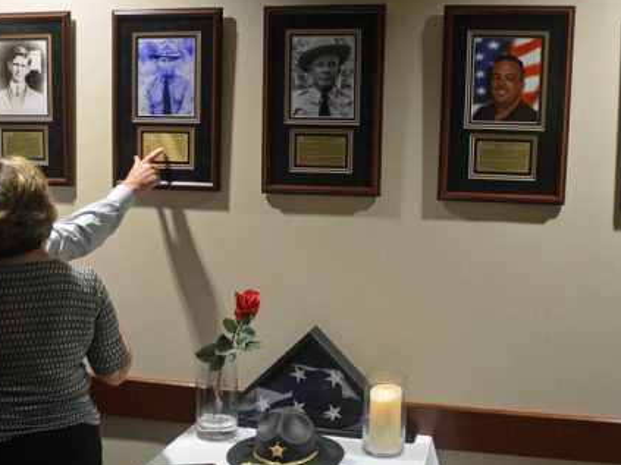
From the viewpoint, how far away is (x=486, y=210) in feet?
6.86

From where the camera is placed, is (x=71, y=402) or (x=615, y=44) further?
(x=615, y=44)

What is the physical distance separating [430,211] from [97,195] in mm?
995

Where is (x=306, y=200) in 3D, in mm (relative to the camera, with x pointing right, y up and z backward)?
(-12, 91, -2204)

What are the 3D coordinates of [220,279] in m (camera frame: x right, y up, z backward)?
(-0.26, -0.14, -2.29)

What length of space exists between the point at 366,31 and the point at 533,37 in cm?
44

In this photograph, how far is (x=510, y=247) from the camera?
6.82 feet

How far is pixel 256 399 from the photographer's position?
2.19m

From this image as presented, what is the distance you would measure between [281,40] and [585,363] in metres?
1.21

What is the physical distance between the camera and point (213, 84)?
2.20 meters

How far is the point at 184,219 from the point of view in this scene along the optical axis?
2.30 meters

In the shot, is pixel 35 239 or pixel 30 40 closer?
pixel 35 239

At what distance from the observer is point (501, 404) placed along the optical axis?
213cm

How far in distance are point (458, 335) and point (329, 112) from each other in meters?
0.71

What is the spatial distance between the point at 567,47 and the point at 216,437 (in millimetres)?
1368

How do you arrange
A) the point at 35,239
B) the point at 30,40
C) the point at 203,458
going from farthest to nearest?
the point at 30,40 > the point at 203,458 > the point at 35,239

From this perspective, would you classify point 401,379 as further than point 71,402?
Yes

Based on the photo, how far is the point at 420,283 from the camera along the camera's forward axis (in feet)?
7.04

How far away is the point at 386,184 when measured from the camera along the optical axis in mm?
2144

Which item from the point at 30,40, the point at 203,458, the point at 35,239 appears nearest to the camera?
the point at 35,239

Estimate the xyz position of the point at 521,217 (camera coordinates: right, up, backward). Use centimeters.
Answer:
(57, 4, -207)

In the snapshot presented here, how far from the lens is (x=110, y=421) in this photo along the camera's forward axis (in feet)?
7.95

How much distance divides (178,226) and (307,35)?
67cm
